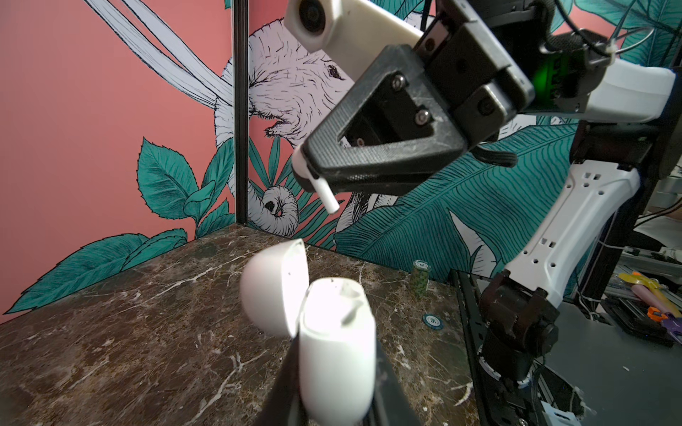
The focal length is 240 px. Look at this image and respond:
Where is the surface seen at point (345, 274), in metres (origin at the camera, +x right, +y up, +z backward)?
(0.029, -0.165, -0.609)

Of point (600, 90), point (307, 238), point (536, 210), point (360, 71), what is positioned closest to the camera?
point (360, 71)

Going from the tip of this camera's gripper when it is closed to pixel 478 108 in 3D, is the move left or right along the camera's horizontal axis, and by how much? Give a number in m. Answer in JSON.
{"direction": "right", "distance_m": 0.069}

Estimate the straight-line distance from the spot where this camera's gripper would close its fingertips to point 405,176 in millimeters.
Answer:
90

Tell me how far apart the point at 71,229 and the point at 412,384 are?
68.1 cm

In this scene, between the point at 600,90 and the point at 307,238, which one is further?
the point at 307,238

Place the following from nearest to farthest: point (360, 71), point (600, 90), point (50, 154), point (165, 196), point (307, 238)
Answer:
1. point (360, 71)
2. point (600, 90)
3. point (50, 154)
4. point (165, 196)
5. point (307, 238)

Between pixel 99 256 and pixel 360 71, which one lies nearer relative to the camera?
pixel 360 71

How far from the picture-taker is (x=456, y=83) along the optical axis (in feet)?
0.394

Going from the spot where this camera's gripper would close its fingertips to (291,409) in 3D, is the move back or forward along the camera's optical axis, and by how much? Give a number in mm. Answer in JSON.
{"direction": "back", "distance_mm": 29}

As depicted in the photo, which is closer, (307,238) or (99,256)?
(99,256)

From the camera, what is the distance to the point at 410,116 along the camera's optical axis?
124 mm

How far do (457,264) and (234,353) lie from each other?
59.5cm

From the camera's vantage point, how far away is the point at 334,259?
67.4 cm

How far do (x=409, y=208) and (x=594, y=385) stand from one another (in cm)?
45.4

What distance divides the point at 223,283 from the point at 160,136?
1.254ft

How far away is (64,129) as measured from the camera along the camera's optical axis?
442 millimetres

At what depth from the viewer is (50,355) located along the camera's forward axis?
0.341 m

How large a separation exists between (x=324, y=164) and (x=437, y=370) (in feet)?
1.384

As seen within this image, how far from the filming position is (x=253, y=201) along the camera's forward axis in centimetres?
89.0

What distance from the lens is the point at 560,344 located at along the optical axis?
0.460 meters

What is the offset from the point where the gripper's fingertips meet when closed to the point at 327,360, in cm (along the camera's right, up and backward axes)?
(-0.1, 1.7, 3.8)

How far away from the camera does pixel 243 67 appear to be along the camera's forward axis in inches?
30.39

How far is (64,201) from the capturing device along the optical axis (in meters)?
0.459

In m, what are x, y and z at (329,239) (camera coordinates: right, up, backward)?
(-0.014, -0.106, -0.809)

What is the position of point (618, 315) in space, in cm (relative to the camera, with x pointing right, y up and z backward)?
(64.0, -23.0, -53.7)

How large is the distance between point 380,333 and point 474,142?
0.411 meters
